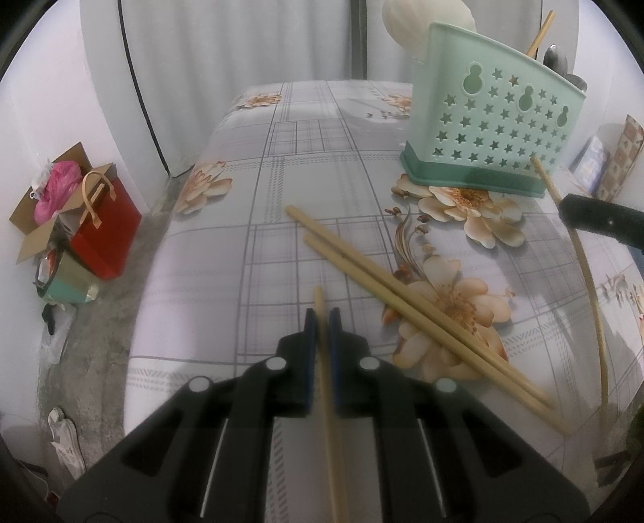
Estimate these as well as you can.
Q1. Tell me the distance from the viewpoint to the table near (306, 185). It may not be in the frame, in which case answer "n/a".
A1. 20.3cm.

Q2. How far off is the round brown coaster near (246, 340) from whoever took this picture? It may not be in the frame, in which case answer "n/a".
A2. n/a

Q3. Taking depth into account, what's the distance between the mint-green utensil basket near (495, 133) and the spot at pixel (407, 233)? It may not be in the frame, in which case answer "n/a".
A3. 12.6cm.

